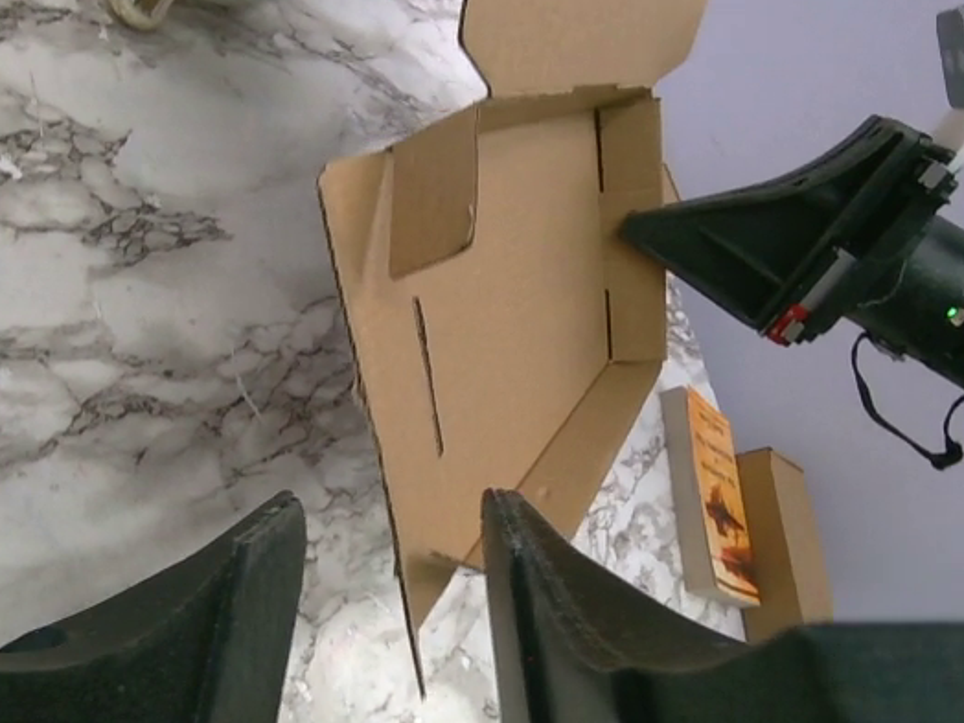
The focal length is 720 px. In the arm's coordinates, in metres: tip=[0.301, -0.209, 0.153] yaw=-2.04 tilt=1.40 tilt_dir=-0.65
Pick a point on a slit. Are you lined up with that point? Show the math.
Slit: pixel (418, 315)
Going straight down, the gripper lands at: (97, 603)
Error right in the image ≈ 0.023 m
Error up in the image ≈ 0.065 m
Image right, in the arm's axes = (cos(yaw), sin(yaw)) = (cos(-2.04), sin(-2.04)) = (-0.452, -0.892)
Image up, in the arm's axes = (-sin(yaw), cos(yaw)) = (0.892, -0.452)
Move = error right * image right + error up * image up = 0.023 * (-0.452, -0.892) + 0.065 * (0.892, -0.452) = (0.048, -0.050) m
Goal = tip + move = (0.301, -0.209) + (0.048, -0.050) = (0.349, -0.259) m
Length of the move = sqrt(0.048^2 + (-0.050)^2) = 0.069 m
Lined up (within 0.02 m)? 0.069 >= 0.02, so no
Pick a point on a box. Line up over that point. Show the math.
Box: pixel (508, 324)
Going straight down, the gripper lands at: (97, 603)
Error right in the image ≈ 0.085 m
Error up in the image ≈ 0.096 m
Image right, in the arm's axes = (cos(yaw), sin(yaw)) = (cos(-2.04), sin(-2.04)) = (-0.452, -0.892)
Image up, in the arm's axes = (-sin(yaw), cos(yaw)) = (0.892, -0.452)
Move = error right * image right + error up * image up = 0.085 * (-0.452, -0.892) + 0.096 * (0.892, -0.452) = (0.047, -0.119) m
Goal = tip + move = (0.301, -0.209) + (0.047, -0.119) = (0.348, -0.328) m
Length of the move = sqrt(0.047^2 + (-0.119)^2) = 0.128 m
Lined up before the move (within 0.02 m)? 0.128 >= 0.02, so no
